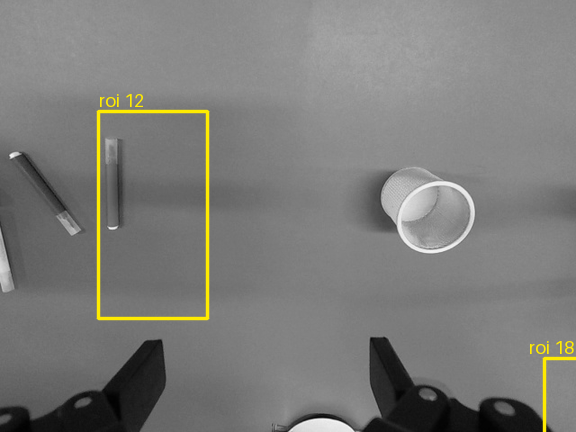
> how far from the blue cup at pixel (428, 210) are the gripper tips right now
39.8 cm.
